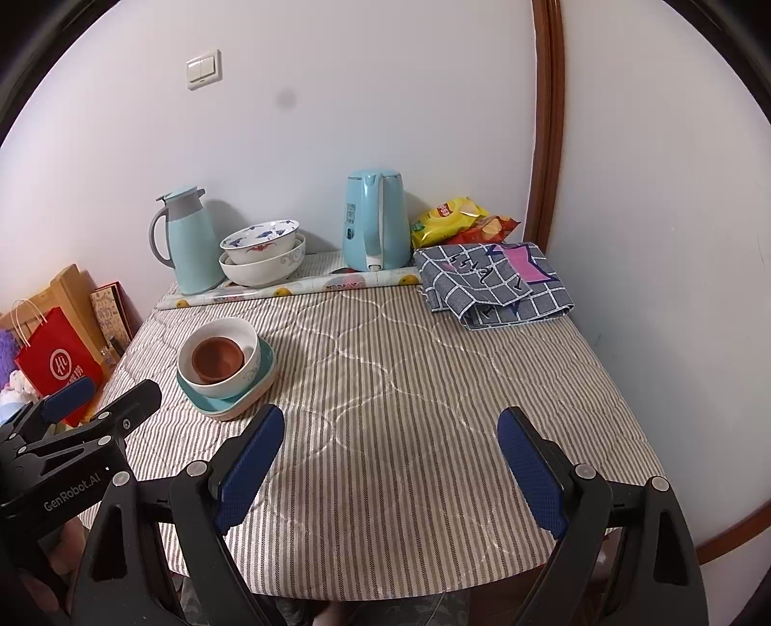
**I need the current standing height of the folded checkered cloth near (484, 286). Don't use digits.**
Eight centimetres.

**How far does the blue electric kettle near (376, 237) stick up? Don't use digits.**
Twenty-one centimetres.

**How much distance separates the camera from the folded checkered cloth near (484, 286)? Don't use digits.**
Fifty centimetres.

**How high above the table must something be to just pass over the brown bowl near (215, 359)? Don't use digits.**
Seven centimetres.

